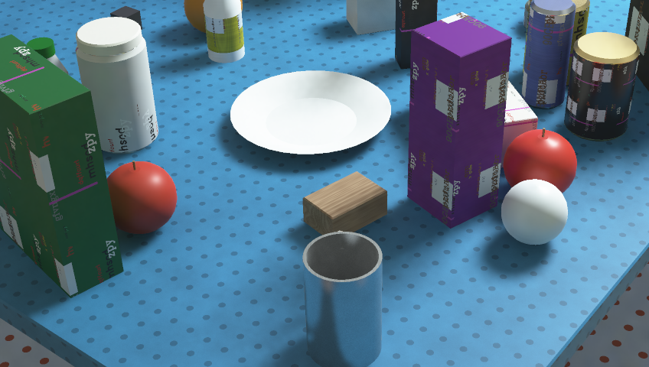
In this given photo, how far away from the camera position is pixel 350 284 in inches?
33.35

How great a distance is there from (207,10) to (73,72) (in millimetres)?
202

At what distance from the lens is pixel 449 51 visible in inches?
37.91

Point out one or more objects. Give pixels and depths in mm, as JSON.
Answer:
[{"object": "box", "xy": [457, 117], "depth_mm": 991}, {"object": "block", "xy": [345, 205], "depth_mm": 1053}]

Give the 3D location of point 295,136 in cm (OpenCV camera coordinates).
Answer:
(-3.5, -5.6, 121.9)

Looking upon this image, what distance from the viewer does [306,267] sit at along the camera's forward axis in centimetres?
86.1

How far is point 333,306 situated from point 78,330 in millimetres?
261

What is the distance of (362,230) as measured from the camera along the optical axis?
1072 millimetres

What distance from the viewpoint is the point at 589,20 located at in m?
1.459

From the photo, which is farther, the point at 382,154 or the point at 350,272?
the point at 382,154

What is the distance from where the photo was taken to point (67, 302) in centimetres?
99.2

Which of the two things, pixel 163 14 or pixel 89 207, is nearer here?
pixel 89 207

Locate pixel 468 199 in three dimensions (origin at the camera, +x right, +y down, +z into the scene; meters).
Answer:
(0.151, 0.017, 1.064)

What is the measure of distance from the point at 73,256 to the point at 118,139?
0.244 metres

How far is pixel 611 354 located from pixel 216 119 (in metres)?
0.927

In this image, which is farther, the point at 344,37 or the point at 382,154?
the point at 344,37

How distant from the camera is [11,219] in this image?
41.12 inches

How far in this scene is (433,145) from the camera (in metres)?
1.041
